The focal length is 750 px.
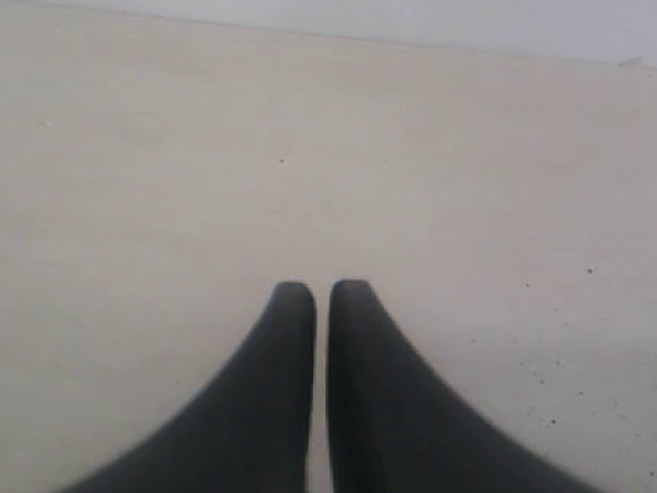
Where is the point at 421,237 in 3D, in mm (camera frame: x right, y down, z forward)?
(55, -6, 452)

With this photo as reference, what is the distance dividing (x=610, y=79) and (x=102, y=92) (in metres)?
0.44

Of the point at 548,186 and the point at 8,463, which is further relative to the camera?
the point at 548,186

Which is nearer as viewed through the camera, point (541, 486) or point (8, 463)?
point (541, 486)

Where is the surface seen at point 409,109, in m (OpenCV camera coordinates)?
(0.062, -0.106, 0.577)

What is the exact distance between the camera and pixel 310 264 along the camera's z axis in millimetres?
419

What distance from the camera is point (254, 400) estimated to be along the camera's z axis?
81mm

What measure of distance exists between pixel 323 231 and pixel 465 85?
249 mm

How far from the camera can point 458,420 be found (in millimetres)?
79

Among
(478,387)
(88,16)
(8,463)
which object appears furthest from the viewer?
(88,16)

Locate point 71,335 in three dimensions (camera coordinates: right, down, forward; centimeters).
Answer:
(-12.0, 4.1, 36.0)

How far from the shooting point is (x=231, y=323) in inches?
14.90

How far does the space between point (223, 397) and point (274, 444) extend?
0.49 inches

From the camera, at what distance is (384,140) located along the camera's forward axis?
537mm

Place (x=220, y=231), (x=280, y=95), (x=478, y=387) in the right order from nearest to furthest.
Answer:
(x=478, y=387)
(x=220, y=231)
(x=280, y=95)

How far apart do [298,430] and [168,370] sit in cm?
28.6

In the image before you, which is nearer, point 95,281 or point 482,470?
point 482,470

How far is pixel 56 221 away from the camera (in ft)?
1.38

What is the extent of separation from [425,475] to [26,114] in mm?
496

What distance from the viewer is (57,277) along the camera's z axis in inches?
15.26

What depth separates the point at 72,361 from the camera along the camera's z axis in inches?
13.71

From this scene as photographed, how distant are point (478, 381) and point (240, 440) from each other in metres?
0.31

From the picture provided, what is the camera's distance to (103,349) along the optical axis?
35.6 centimetres
